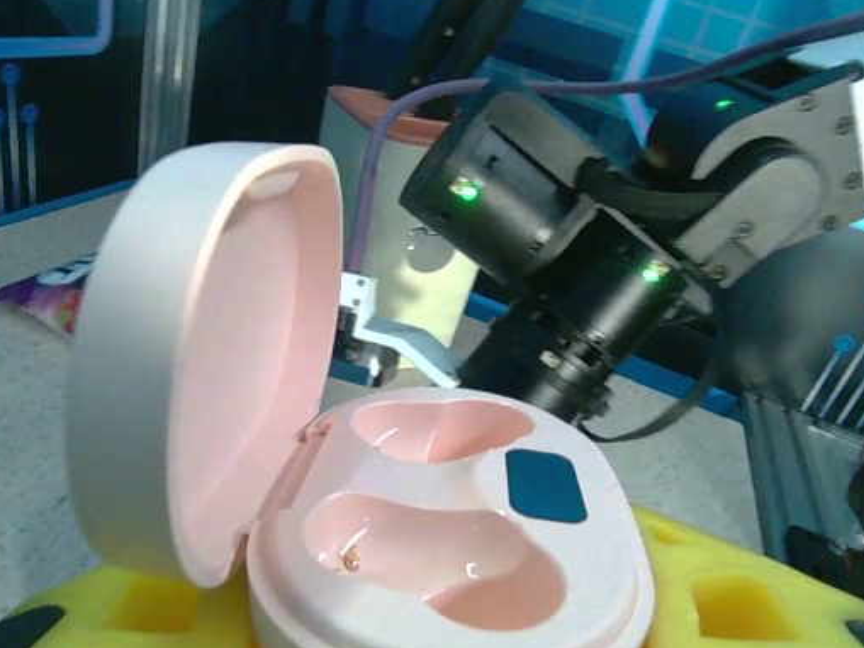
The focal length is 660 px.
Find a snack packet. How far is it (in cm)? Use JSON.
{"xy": [51, 296], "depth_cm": 48.2}
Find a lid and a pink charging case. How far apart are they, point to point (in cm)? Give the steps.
Lid: pixel (209, 418), depth ≈ 6.9 cm
Pink charging case: pixel (435, 541), depth ≈ 6.5 cm
Gap across the image ≈ 2.6 cm
Depth gap = 6.9 - 6.5 = 0.4 cm
Distance = √(gap across the image² + depth gap²) = √(2.6² + 0.4²) = 2.6 cm
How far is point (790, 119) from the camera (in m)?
0.238
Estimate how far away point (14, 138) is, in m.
0.627
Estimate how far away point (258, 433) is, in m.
0.082
